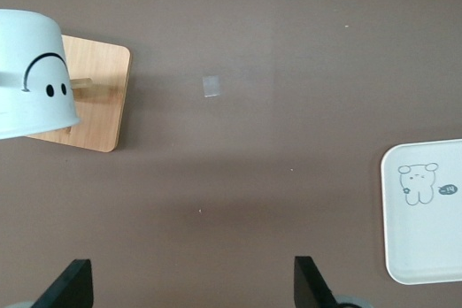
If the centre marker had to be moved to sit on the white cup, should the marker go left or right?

Left

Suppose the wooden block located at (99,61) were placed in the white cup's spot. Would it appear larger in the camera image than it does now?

Yes

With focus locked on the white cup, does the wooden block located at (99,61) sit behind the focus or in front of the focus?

Behind the focus

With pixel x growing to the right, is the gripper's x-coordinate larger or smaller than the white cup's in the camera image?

Larger

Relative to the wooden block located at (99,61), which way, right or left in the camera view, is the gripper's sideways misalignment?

Right

